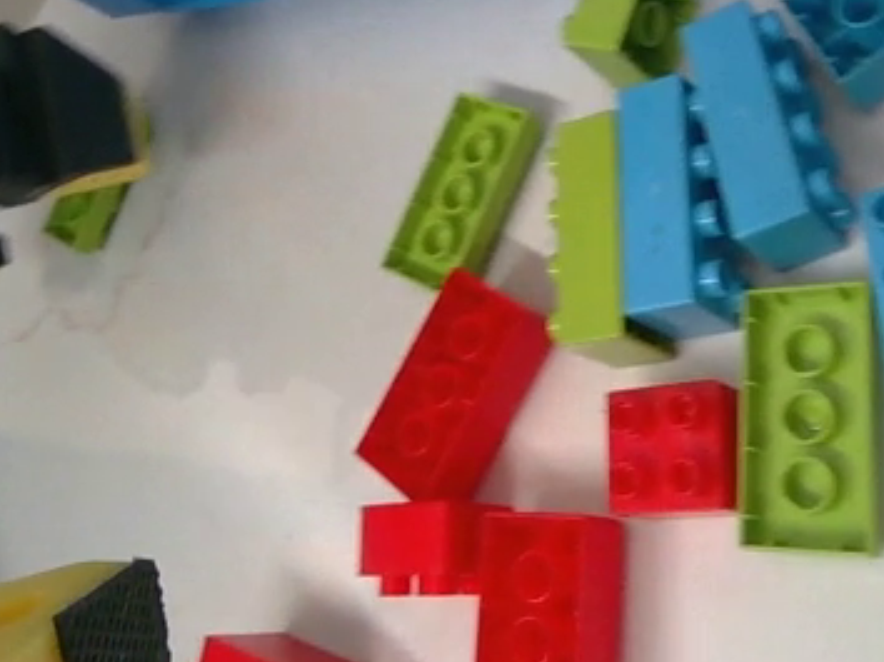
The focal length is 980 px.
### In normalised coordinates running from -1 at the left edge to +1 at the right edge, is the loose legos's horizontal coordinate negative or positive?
positive

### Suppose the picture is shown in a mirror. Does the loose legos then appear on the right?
no

